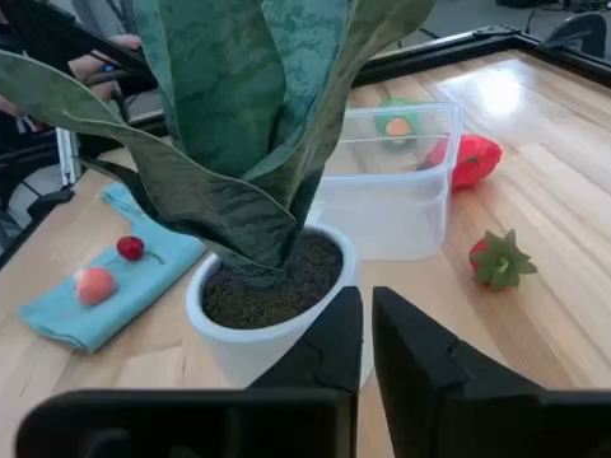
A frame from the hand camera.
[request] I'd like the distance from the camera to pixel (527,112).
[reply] around 0.476 metres
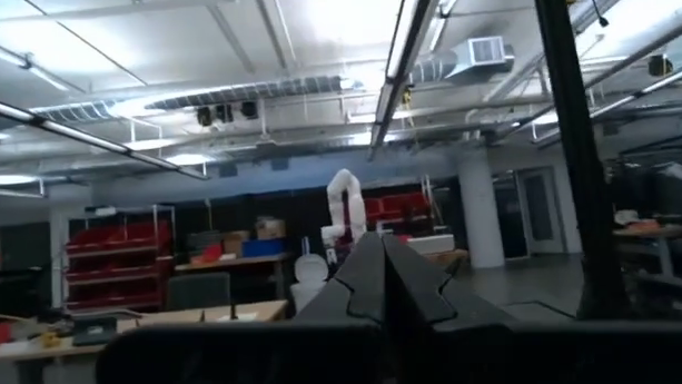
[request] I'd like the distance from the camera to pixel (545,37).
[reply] around 0.573 metres
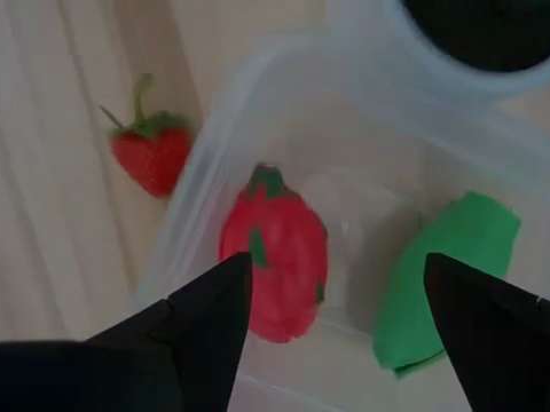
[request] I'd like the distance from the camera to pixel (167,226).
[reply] around 0.180 metres
